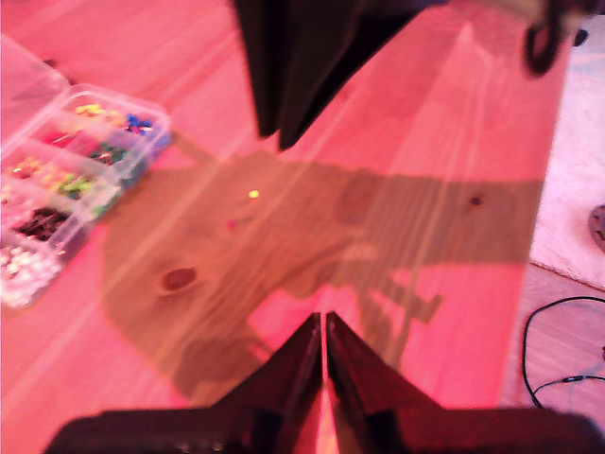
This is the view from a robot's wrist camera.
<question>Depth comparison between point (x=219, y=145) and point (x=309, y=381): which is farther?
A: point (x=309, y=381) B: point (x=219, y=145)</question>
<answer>B</answer>
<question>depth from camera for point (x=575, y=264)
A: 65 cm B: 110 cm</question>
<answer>B</answer>
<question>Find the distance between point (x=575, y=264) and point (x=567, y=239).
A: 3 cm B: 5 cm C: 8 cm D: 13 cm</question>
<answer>C</answer>
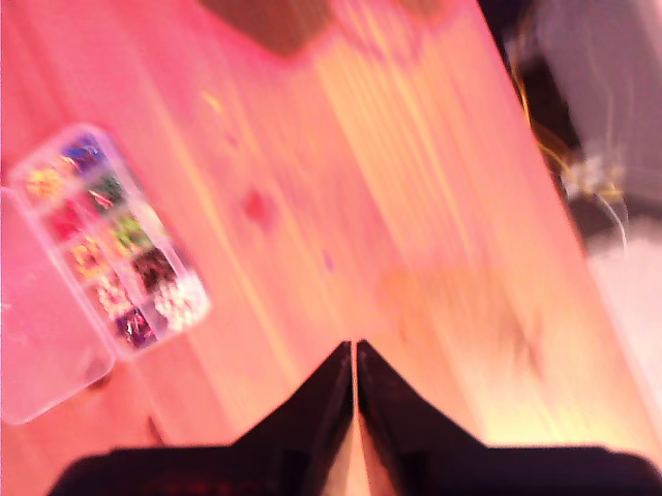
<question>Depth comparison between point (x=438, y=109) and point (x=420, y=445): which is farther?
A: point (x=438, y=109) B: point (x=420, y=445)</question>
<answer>A</answer>
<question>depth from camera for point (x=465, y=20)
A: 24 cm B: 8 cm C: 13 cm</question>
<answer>A</answer>
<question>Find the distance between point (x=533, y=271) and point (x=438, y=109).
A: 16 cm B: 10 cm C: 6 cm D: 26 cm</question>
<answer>B</answer>
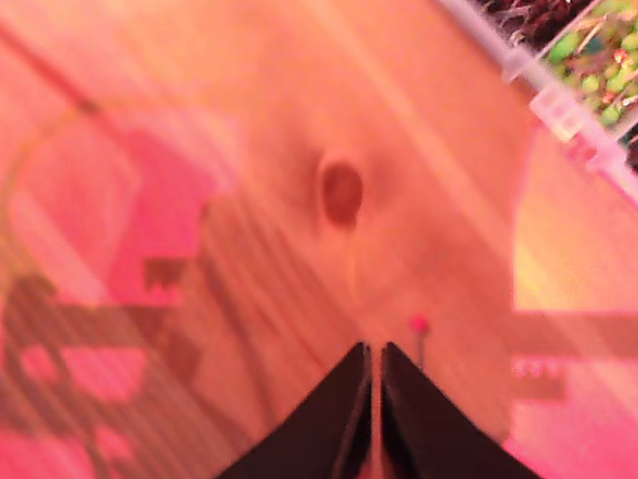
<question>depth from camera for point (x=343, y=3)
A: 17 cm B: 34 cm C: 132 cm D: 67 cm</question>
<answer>A</answer>
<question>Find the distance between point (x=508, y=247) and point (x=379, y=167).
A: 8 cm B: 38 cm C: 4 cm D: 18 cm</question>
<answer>C</answer>
